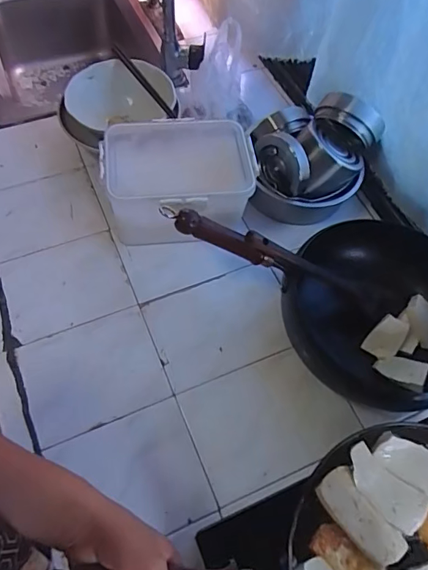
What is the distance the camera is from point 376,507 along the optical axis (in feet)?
1.724

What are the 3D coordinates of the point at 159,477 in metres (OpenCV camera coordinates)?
(-0.071, 0.243, 0.622)

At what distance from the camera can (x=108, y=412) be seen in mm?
646

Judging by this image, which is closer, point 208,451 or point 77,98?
point 208,451

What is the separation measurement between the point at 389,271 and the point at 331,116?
260mm

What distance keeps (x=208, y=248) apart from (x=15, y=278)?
309 millimetres

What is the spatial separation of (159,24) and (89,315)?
29.19 inches

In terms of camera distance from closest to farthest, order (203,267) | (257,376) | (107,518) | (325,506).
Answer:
1. (107,518)
2. (325,506)
3. (257,376)
4. (203,267)

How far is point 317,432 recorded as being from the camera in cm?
65.6

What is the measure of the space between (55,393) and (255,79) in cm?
76.7

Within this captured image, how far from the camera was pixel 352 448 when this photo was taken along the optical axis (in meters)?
0.545

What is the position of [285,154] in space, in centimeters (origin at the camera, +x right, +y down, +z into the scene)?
(11.5, -21.1, 74.7)

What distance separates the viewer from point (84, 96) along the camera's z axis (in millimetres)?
828

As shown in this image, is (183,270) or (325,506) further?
(183,270)

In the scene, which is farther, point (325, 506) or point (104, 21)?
point (104, 21)

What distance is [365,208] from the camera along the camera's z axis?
85.3 cm

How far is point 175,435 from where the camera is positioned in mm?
645

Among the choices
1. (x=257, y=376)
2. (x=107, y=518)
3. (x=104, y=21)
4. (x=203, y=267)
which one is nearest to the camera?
(x=107, y=518)

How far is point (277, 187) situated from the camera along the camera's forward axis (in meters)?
0.773

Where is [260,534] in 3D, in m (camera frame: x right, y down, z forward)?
(0.048, 0.265, 0.534)

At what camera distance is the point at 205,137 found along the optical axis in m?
0.712

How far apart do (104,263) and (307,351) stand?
13.34 inches

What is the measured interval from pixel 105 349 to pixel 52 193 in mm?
296
